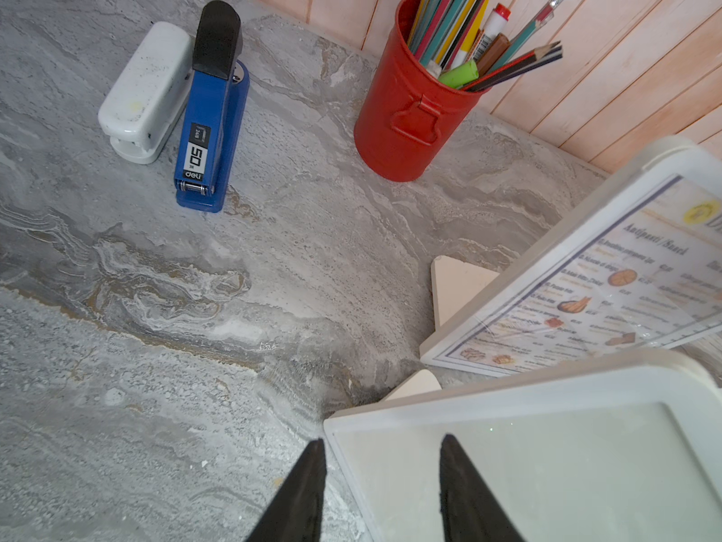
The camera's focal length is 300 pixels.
Does the blue stapler located at (212, 135) appear closer to the camera than the spot at (300, 72) in this picture? yes
How far away from the viewer does the spot at (105, 151) sit? 24.8 cm
Estimate depth: the spot at (323, 380). 24.6 cm
The spot at (241, 261) is how far from the camera? 25.4 cm
In this image, which is closer: the spot at (686, 164) or the spot at (339, 499)? the spot at (686, 164)
Tell me how far into the scene the spot at (41, 513) sits, measured from the camera. 18.1 cm
